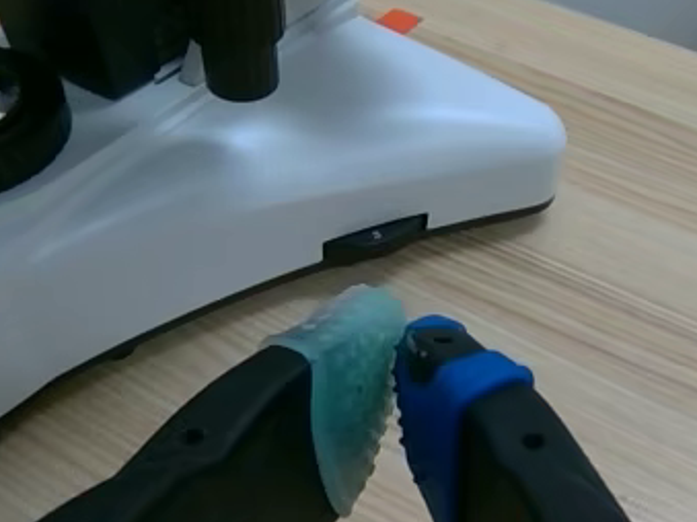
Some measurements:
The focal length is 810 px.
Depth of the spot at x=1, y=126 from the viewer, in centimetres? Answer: around 23.9 cm
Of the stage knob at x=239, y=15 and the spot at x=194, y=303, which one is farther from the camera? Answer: the spot at x=194, y=303
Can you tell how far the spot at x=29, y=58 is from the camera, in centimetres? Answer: around 26.5 cm
